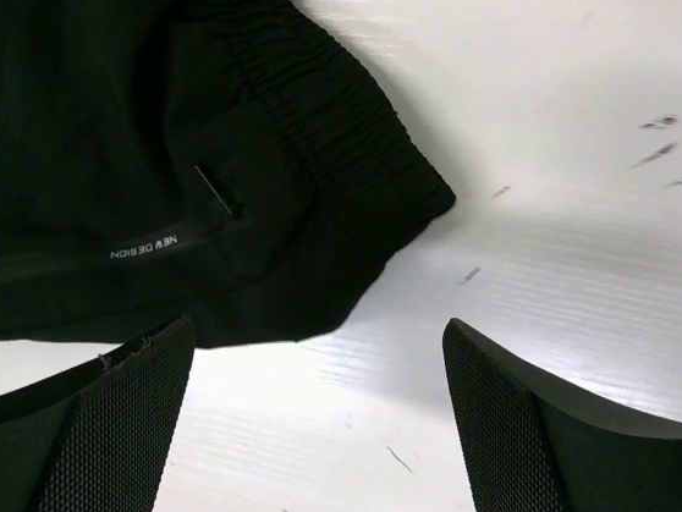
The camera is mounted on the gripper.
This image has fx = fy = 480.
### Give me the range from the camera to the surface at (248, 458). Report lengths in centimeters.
24.7cm

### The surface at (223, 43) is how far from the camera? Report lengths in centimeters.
17.5cm

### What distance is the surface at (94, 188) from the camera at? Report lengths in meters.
0.203m

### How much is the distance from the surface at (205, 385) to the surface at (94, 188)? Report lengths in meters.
0.109m

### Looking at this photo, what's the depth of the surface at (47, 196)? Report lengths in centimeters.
21.0cm

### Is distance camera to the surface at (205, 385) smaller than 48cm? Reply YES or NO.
YES

